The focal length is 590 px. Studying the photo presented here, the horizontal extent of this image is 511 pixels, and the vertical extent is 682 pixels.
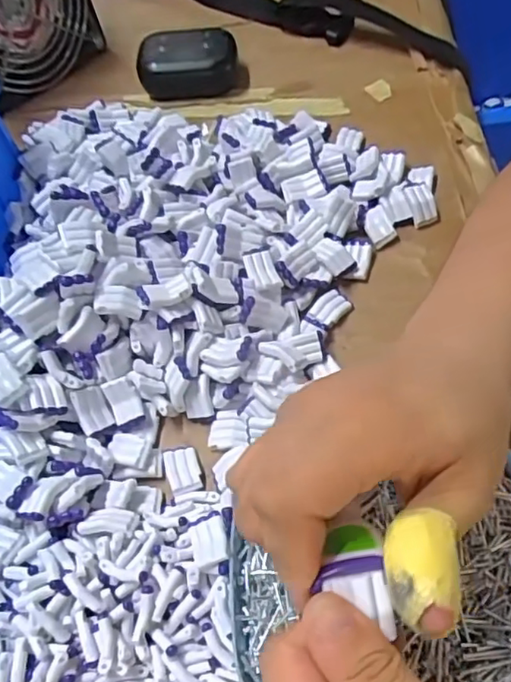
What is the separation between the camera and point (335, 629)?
0.522 feet

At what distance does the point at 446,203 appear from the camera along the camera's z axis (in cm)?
39.8

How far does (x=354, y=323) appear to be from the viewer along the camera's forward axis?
35.2cm

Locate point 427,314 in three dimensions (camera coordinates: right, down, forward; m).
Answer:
(0.072, -0.009, 0.244)

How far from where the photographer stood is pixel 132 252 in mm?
354

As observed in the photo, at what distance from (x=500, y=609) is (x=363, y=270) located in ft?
0.70

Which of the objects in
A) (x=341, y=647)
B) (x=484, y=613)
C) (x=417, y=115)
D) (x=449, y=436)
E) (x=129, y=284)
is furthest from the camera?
(x=417, y=115)

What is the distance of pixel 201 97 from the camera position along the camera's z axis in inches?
19.39

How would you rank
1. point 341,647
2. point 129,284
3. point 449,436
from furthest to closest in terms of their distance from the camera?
point 129,284
point 449,436
point 341,647

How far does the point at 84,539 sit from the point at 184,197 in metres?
0.22

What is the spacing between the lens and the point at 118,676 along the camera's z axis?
0.25 metres

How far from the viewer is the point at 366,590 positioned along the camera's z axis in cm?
16.9

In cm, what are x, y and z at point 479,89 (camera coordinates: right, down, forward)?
(37.9, -40.8, 102.3)

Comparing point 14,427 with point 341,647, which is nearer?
point 341,647

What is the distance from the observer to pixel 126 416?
0.33m

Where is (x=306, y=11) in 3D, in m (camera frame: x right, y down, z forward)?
(0.045, -0.254, 0.514)

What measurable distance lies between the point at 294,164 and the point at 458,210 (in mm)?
111

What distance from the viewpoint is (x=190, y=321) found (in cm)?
33.1

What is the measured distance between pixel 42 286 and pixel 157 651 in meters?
0.19

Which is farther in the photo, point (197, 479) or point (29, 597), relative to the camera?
point (197, 479)

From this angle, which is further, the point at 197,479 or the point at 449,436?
the point at 197,479

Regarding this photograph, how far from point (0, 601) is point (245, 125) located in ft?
1.11

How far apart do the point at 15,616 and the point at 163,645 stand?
0.07 m
